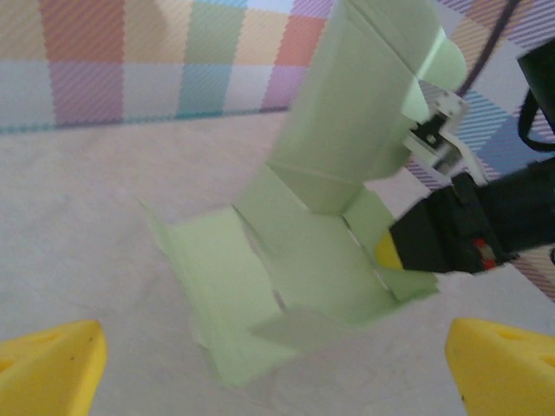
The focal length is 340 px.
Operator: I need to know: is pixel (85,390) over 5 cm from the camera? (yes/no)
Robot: yes
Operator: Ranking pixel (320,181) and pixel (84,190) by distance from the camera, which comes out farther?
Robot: pixel (84,190)
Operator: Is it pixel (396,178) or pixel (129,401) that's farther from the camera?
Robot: pixel (396,178)
